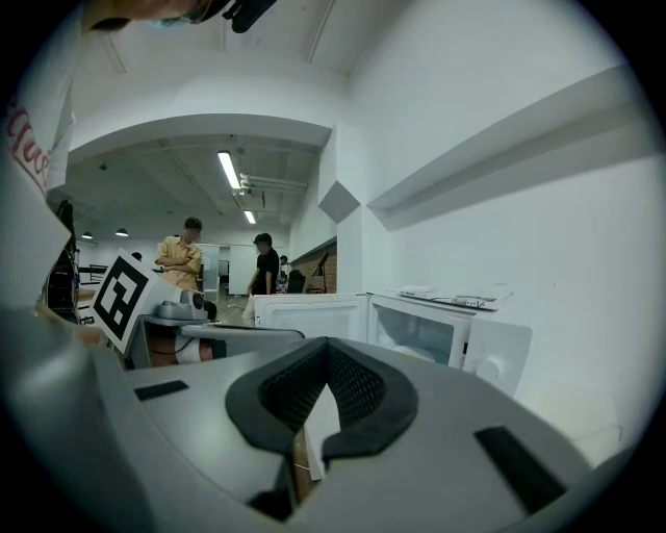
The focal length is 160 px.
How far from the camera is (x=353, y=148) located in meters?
0.885

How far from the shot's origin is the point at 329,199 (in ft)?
3.401

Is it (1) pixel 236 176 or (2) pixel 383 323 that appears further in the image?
(1) pixel 236 176

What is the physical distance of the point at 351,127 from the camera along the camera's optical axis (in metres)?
0.899

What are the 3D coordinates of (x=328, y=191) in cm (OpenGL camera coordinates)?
(-2.6, 47.6, -97.1)

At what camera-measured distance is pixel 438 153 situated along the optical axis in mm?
414

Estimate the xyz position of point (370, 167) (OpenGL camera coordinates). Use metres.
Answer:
(0.225, 0.562, -0.813)

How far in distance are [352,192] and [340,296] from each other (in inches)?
25.56

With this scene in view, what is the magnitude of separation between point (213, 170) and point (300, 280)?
320.7 centimetres

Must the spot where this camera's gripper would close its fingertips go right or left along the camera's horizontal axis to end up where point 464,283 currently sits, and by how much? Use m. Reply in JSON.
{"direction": "right", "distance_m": 0.504}

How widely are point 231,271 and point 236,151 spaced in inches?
160.74

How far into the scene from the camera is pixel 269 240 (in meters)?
1.797

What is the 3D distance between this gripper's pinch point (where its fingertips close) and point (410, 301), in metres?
0.312

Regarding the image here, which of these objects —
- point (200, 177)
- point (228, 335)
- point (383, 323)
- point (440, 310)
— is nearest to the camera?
point (228, 335)

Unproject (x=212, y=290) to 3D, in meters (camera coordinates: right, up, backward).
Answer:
(-4.128, -0.942, -4.620)

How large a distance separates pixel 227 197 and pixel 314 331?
5.221 meters

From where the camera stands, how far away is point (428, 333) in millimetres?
541

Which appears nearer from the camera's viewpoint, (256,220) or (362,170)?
(362,170)

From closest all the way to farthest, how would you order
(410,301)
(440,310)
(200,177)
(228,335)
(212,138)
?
(228,335)
(440,310)
(410,301)
(212,138)
(200,177)

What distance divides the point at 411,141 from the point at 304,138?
89.5cm

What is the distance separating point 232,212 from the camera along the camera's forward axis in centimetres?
485.7

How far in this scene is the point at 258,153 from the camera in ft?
7.690

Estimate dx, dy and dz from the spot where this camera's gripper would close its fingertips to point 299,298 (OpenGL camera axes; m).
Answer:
(-0.088, -0.046, -0.333)

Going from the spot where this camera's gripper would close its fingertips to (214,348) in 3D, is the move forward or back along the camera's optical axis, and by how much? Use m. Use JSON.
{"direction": "back", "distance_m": 0.018}

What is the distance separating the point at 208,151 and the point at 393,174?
3556mm

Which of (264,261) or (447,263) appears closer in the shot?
(447,263)

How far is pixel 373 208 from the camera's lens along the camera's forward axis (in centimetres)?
89.0
